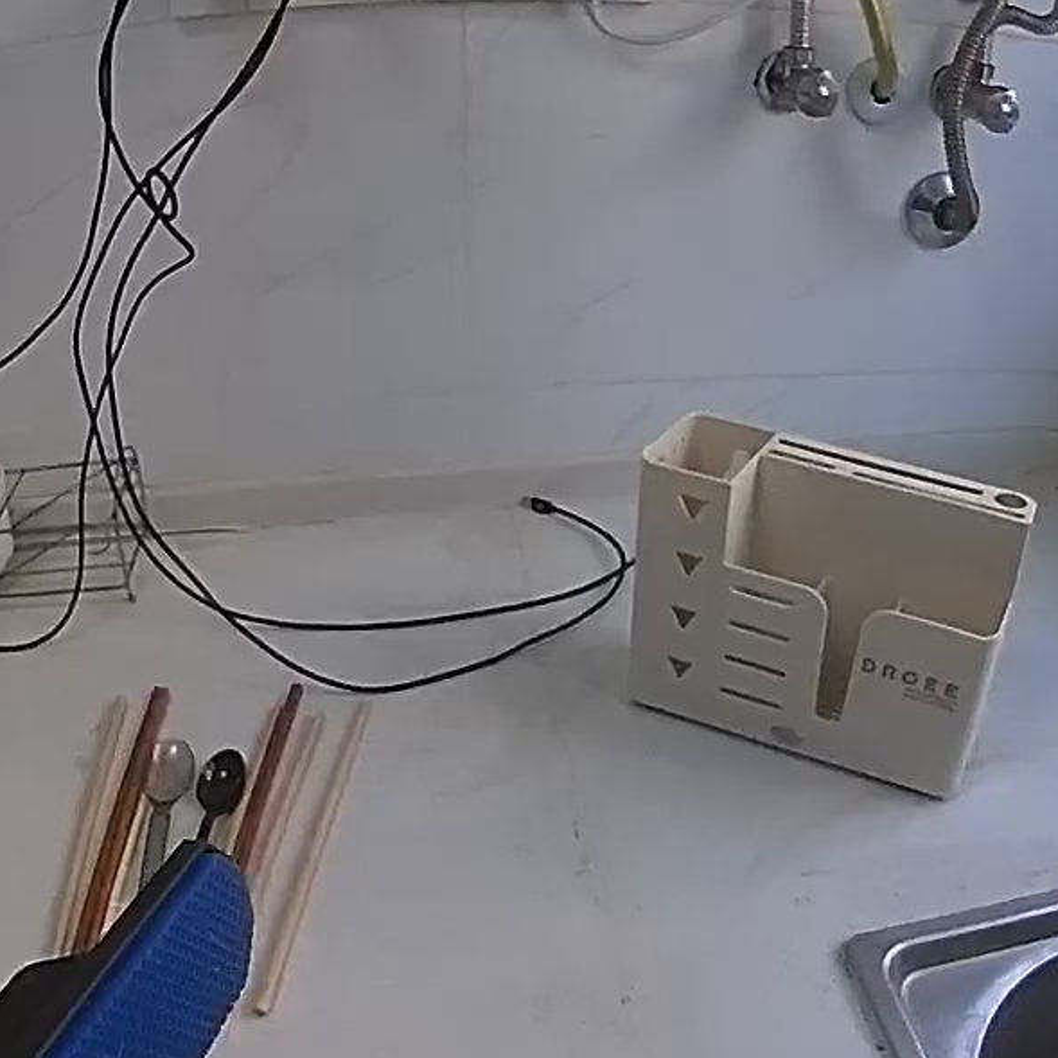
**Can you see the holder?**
yes

